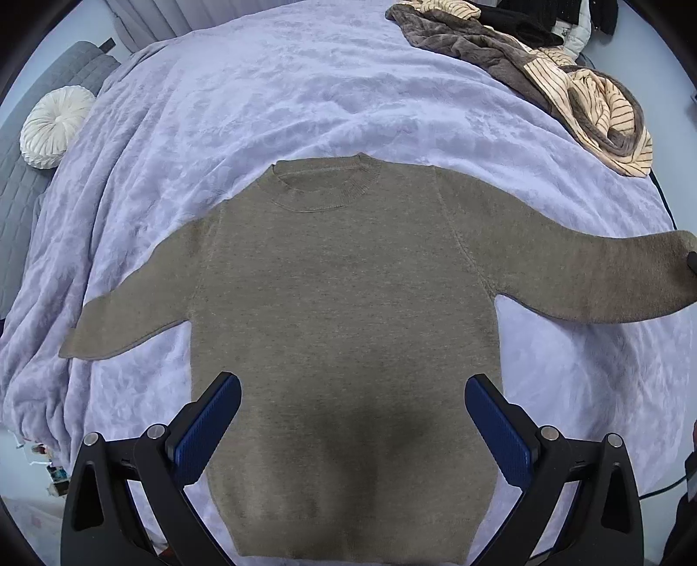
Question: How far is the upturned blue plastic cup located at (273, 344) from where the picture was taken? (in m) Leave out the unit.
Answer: not in this picture

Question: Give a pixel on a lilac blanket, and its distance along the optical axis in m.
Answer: (261, 96), 0.425 m

